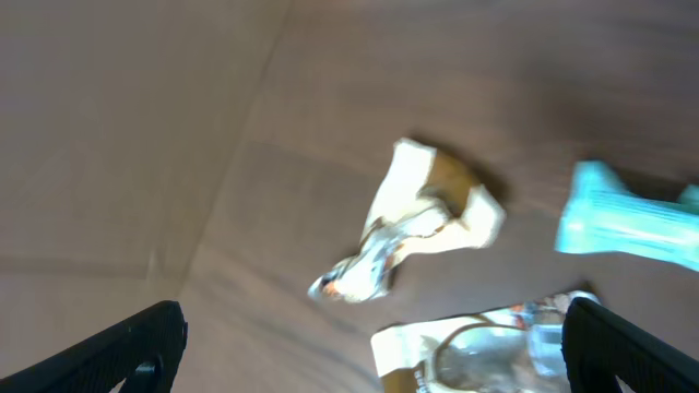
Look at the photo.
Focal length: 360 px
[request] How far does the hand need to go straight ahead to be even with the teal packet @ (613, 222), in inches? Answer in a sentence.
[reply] To be level with the teal packet @ (613, 222), the gripper must still advance 7.5 inches.
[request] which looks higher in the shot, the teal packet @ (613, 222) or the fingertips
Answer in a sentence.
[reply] In the shot, the teal packet @ (613, 222) appears higher than the fingertips.
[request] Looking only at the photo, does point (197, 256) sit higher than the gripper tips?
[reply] Yes.
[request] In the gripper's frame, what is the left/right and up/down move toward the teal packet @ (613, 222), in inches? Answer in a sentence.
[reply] The sideways and vertical offset from the gripper's axis to the teal packet @ (613, 222) is 8.8 inches right and 3.1 inches down.
